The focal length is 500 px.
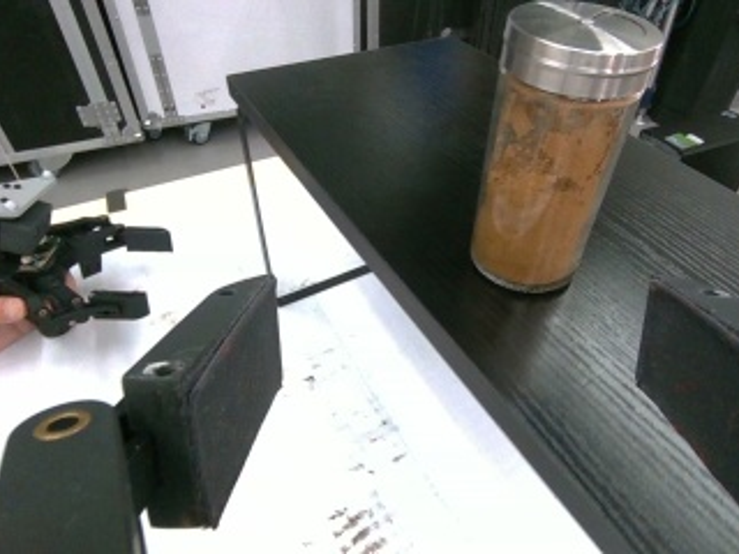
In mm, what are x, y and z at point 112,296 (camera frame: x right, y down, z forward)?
(-197, 15, 404)

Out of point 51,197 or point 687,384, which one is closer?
point 687,384

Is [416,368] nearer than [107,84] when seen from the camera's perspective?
Yes

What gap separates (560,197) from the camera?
0.172 meters

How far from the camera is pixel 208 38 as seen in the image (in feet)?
5.841

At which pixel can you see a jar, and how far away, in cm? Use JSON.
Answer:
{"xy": [557, 148], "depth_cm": 16.0}

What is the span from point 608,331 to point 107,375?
40.7cm

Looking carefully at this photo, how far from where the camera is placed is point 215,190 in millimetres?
644

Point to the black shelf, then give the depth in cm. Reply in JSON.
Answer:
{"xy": [409, 148], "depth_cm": 29.1}

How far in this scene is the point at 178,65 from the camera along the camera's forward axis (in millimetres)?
1795

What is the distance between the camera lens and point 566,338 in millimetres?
187

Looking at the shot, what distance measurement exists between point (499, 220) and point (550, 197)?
23mm

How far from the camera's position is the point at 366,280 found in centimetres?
51.9

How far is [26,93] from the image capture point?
1.602 metres

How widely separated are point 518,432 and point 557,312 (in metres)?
0.056

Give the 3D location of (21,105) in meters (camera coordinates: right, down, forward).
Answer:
(-1.052, -0.525, 1.614)

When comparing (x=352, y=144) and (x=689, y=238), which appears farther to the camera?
(x=352, y=144)

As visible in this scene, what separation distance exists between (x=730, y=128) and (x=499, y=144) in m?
1.716

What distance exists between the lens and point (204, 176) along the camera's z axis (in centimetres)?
67.4
